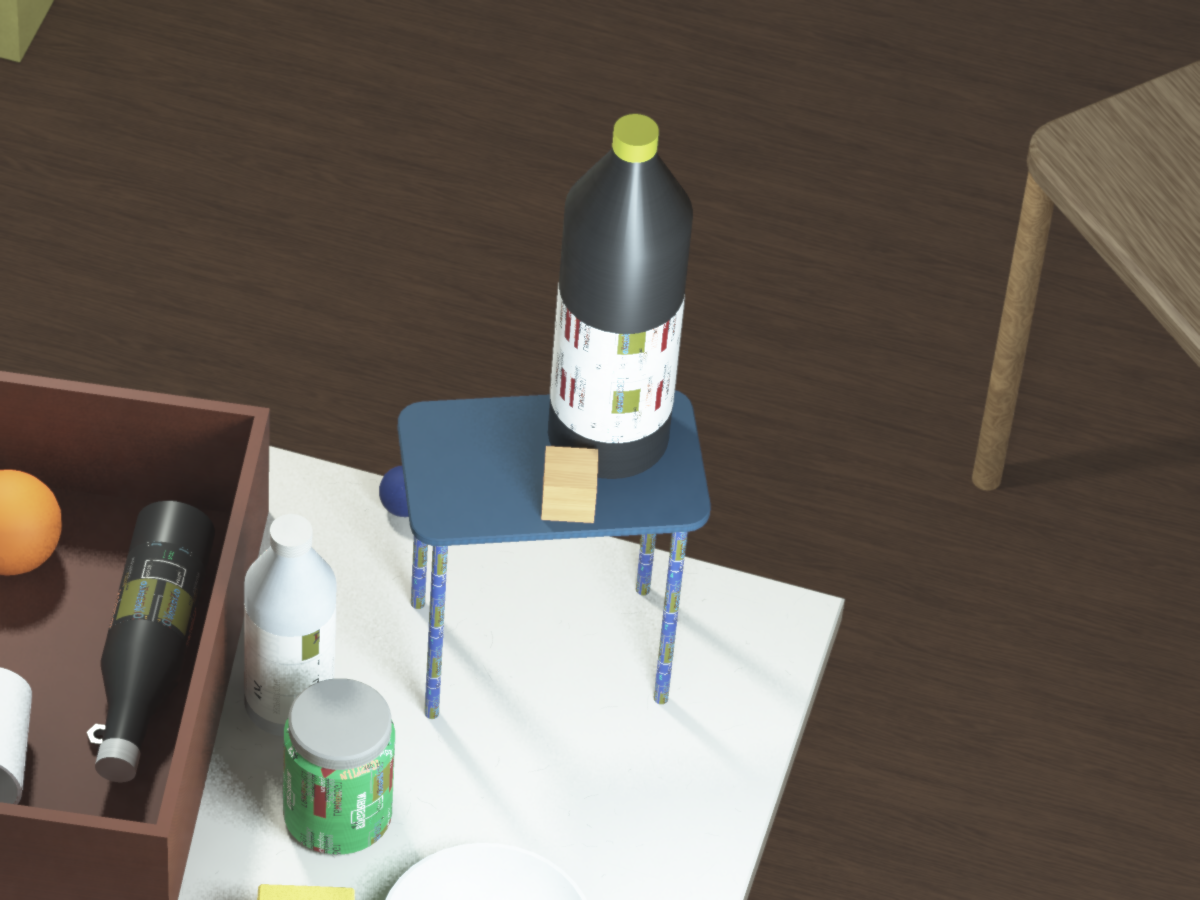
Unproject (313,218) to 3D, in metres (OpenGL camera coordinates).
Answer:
(-0.287, 0.232, -4.676)

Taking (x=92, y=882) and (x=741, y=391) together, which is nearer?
(x=92, y=882)

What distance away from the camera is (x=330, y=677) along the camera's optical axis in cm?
342.3

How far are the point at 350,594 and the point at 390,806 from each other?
221 millimetres

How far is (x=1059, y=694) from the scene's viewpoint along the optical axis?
4.339 metres

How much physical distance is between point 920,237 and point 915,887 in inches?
31.54

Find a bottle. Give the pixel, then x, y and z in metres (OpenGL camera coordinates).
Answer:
[150,627], at (-0.330, -0.130, -3.423)

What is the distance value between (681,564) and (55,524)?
0.485 meters

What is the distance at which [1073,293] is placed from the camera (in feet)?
15.324

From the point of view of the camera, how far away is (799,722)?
348.0 centimetres

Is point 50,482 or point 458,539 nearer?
point 458,539

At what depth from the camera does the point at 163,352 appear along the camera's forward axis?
4.549 meters

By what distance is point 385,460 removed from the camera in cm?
447.6

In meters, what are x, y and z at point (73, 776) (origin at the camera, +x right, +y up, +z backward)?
(-0.384, -0.238, -3.405)

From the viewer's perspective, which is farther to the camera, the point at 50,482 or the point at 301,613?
the point at 50,482

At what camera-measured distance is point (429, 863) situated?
3340mm

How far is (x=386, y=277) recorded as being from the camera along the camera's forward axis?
4.630 meters

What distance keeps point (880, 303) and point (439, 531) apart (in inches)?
55.94
